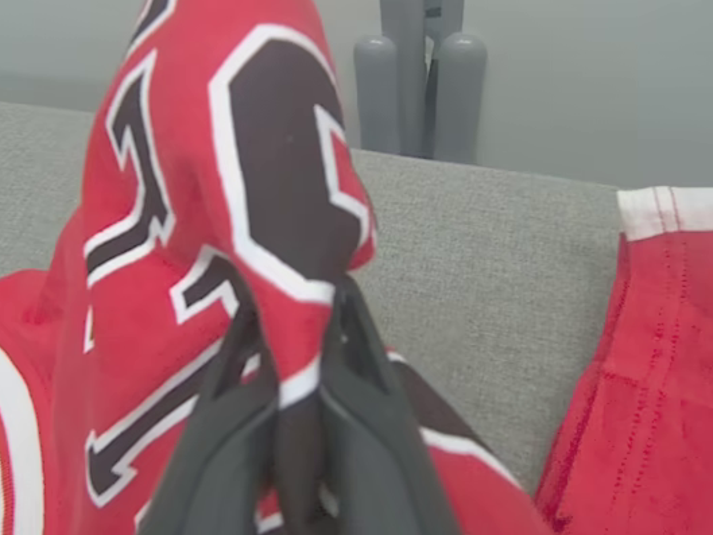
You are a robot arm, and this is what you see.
Operator: Of the spot at x=430, y=278 and the spot at x=580, y=163, which lies nearer to the camera?
Robot: The spot at x=430, y=278
Operator: Find the distance between the spot at x=183, y=140 and the camera.
Robot: 9 centimetres
Operator: How far are the spot at x=430, y=278 and the spot at x=138, y=196 from each other?
Robot: 18 centimetres
Operator: I need to know which of the spot at x=566, y=274 and the spot at x=705, y=68 is farther from the camera.
Robot: The spot at x=705, y=68
Operator: What's the z-distance of the spot at x=138, y=196 from the camera?
Robot: 11 centimetres
